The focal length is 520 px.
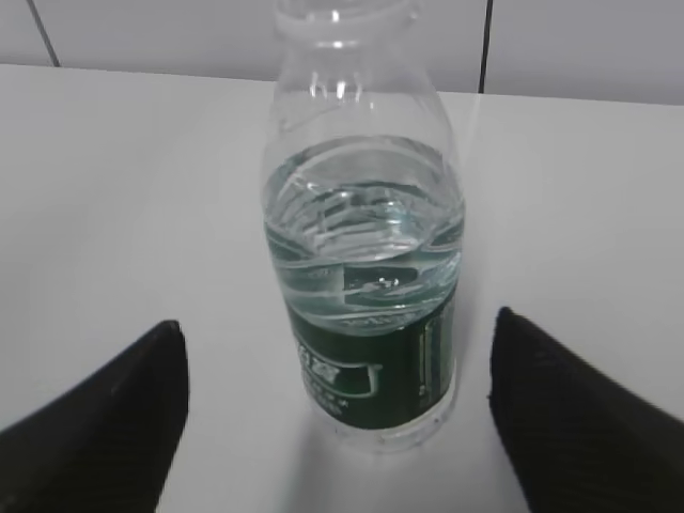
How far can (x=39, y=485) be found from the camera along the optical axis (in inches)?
2.49

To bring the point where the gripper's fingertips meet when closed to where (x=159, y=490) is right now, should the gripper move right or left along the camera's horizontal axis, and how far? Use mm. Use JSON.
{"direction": "left", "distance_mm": 35}

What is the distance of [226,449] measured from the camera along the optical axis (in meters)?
0.21

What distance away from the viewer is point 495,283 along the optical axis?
10.20 inches

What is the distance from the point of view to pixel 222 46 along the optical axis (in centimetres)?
44.1

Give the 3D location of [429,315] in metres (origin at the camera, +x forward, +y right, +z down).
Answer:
(0.147, 0.024, 0.022)

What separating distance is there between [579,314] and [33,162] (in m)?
0.37

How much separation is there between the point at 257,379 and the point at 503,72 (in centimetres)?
28.9

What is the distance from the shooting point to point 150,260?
297 mm

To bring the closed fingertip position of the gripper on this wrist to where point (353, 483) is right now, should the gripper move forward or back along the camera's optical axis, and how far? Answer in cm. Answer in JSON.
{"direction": "forward", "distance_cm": 7.2}

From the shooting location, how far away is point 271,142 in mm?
377

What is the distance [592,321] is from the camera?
0.777 feet

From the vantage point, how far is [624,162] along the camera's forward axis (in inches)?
12.62

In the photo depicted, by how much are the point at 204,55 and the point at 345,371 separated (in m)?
0.37

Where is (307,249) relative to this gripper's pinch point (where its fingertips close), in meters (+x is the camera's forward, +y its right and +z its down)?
(0.013, -0.008, -0.022)

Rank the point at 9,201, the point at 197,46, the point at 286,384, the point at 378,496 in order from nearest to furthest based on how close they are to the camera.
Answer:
the point at 378,496
the point at 286,384
the point at 9,201
the point at 197,46

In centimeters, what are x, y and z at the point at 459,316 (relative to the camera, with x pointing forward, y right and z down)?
(24.6, 5.4, 3.7)

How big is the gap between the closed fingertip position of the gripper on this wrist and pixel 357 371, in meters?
0.04

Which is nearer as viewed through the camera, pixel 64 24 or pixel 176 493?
pixel 176 493

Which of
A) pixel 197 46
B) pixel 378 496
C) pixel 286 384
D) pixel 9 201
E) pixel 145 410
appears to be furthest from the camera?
pixel 197 46

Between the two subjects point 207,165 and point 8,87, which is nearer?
point 207,165

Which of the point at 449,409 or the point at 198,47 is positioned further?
the point at 198,47

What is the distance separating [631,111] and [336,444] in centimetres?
30.2

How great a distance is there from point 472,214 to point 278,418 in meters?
0.16

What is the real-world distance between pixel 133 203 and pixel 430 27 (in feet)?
0.79

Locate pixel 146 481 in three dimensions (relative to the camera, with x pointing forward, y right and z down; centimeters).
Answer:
(9.8, -3.7, 4.5)

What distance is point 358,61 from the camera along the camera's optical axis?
419mm
